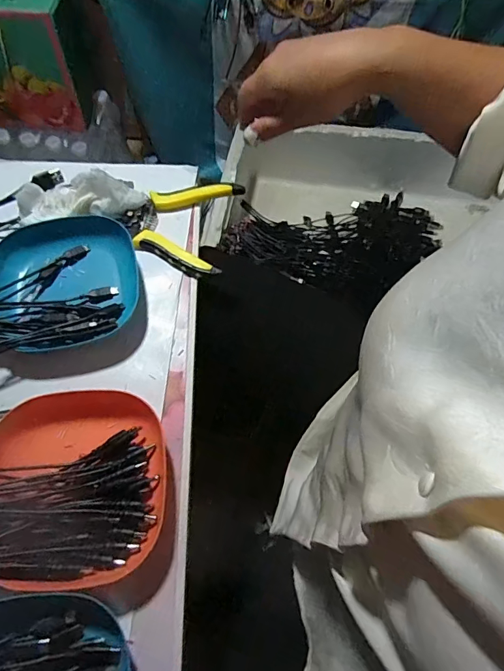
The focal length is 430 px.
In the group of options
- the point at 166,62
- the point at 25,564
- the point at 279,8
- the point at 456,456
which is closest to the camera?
the point at 456,456

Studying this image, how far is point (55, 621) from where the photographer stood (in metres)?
0.304

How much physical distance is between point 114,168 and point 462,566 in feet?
1.574

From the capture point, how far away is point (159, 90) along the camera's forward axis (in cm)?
80.4

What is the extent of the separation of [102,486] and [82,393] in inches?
2.94

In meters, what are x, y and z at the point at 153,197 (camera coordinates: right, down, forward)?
(-0.109, -0.151, 0.461)

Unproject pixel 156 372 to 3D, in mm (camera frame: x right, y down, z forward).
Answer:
(-89, 33, 393)

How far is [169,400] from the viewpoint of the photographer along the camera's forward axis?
384 mm

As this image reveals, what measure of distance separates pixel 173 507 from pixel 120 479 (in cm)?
4.8

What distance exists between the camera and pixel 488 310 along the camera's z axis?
20.3cm

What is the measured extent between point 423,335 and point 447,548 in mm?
99

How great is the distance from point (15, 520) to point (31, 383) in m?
0.116

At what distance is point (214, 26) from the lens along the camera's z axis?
678 mm

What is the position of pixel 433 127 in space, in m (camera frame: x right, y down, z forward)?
(0.150, -0.174, 0.362)

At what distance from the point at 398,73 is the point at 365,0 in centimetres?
48.2

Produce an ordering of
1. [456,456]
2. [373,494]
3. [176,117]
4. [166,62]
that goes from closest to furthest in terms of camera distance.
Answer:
1. [456,456]
2. [373,494]
3. [166,62]
4. [176,117]

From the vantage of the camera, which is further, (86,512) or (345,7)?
(345,7)

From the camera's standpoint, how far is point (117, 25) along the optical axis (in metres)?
0.685

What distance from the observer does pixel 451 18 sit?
0.706 metres

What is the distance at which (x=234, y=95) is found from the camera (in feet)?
2.667

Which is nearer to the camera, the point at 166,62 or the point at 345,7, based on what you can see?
the point at 345,7

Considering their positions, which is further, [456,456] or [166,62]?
[166,62]

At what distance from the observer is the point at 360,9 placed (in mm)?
680
